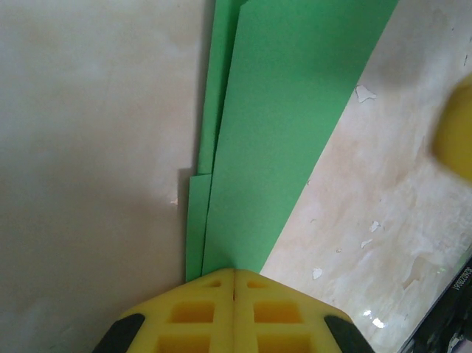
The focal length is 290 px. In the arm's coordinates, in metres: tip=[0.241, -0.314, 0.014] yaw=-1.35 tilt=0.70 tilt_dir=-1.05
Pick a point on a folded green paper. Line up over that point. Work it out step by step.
Folded green paper: pixel (288, 125)
Spot straight below the gripper: (230, 281)
Error right in the image: about 0.017 m
Error up in the image: about 0.050 m
Image right, in the arm's axes = (cos(yaw), sin(yaw)) = (cos(-1.35), sin(-1.35)) = (0.219, -0.976)
Image up, in the arm's axes = (-sin(yaw), cos(yaw)) = (0.976, 0.219)
Move = error right * image right + error up * image up = 0.017 * (0.219, -0.976) + 0.050 * (0.976, 0.219) = (0.053, -0.006) m
Goal = tip + move = (0.241, -0.314) + (0.053, -0.006) = (0.294, -0.320) m
Length of the move = sqrt(0.053^2 + (-0.006)^2) = 0.053 m
Lined up before moving (within 0.02 m)? 0.053 >= 0.02, so no
